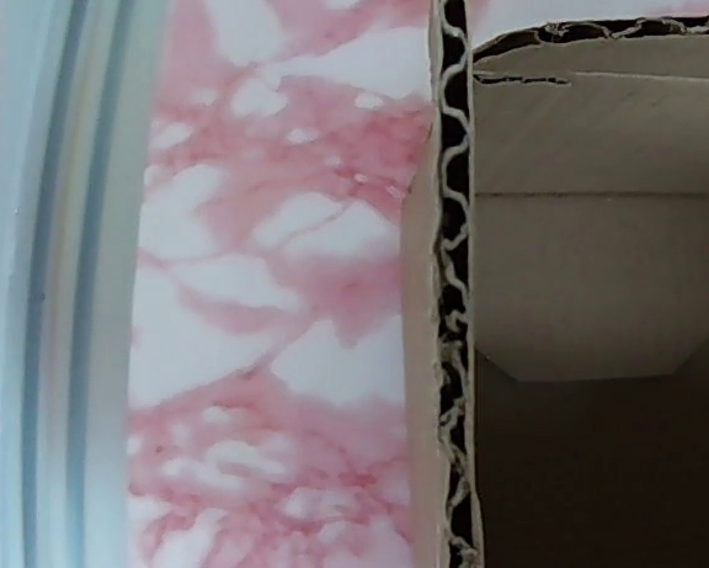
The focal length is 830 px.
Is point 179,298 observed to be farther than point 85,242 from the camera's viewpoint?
No

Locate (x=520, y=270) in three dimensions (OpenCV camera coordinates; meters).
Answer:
(0.052, -0.004, 0.261)

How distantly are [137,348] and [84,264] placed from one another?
53mm

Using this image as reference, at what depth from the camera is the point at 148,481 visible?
0.31 metres

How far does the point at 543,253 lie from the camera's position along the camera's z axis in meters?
0.26

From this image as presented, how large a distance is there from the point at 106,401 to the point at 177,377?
1.47 inches

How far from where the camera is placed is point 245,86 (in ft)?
1.05

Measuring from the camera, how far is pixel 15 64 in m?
0.35

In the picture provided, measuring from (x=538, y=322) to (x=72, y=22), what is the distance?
25.8 cm

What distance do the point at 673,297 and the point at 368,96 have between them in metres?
0.14

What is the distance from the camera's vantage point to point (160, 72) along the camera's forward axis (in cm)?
32.4

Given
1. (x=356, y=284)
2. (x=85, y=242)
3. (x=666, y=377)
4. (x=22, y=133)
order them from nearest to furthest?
(x=666, y=377) < (x=356, y=284) < (x=85, y=242) < (x=22, y=133)

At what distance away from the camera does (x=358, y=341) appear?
309 mm

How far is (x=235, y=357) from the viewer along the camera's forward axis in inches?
12.30

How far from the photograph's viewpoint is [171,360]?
315mm

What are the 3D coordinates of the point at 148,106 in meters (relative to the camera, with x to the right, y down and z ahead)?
(-0.085, -0.071, 0.326)

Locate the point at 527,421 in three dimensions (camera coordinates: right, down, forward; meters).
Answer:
(0.056, 0.045, 0.267)

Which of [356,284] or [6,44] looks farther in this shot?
[6,44]

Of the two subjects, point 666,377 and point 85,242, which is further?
point 85,242

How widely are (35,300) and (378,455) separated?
0.572ft

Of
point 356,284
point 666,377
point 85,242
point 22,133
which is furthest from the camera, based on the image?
point 22,133

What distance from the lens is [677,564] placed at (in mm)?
266

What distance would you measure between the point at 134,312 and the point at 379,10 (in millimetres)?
152
